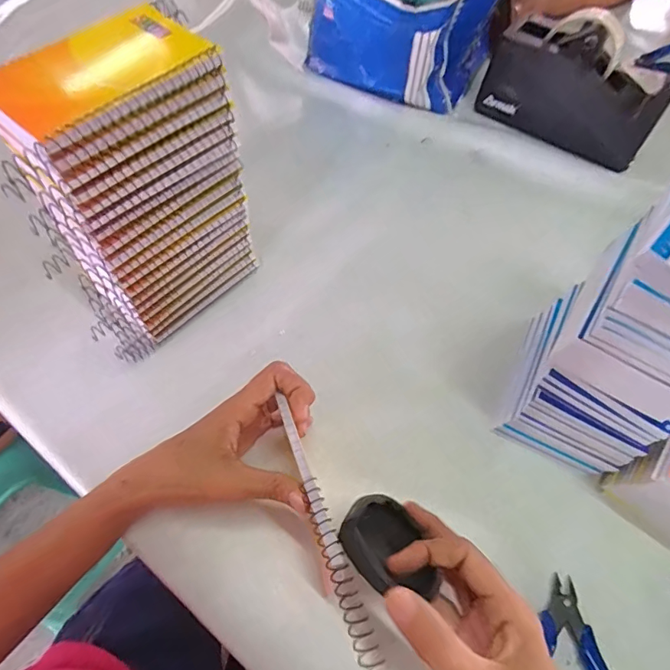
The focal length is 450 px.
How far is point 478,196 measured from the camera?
550 mm

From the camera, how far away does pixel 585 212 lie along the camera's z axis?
20.82 inches

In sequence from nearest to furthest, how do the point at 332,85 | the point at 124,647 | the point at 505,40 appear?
the point at 124,647 → the point at 505,40 → the point at 332,85

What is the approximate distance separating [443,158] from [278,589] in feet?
1.672

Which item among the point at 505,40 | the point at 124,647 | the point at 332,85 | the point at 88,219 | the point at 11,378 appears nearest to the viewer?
the point at 88,219

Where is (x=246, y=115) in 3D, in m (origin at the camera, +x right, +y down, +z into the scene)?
(-0.117, -0.281, 0.595)

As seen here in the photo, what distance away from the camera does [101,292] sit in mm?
323

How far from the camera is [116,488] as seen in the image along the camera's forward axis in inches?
11.24

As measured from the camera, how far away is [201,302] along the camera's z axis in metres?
0.424

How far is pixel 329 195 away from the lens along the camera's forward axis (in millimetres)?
527

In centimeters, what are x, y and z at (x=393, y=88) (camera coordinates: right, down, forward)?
(6.8, -30.0, 58.4)

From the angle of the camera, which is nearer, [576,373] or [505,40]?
[576,373]

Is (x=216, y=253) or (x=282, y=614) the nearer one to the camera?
(x=282, y=614)

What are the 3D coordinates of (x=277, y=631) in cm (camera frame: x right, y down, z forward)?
(-4.1, 20.6, 29.7)

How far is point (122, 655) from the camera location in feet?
1.349

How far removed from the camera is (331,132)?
23.09 inches

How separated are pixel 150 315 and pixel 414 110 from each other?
433 millimetres

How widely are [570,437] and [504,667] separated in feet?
0.608

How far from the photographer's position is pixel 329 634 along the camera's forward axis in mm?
297

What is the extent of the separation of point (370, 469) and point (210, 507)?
131mm

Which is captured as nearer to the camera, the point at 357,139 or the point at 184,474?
the point at 184,474

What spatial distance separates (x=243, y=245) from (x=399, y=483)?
0.256m

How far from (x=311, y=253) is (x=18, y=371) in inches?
11.64
